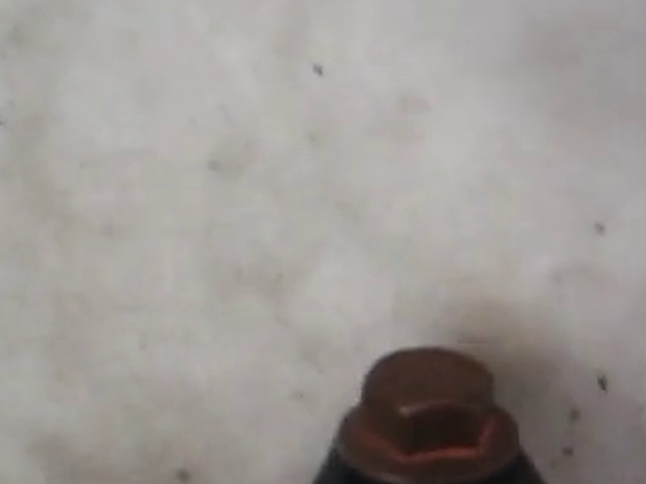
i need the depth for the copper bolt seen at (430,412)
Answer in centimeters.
10

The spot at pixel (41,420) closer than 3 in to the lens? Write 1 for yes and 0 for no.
0

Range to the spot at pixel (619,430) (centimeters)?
14

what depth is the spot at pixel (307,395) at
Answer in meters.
0.15

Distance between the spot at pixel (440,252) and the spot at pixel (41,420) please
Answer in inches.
3

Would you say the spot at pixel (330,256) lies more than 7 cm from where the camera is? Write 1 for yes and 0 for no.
1

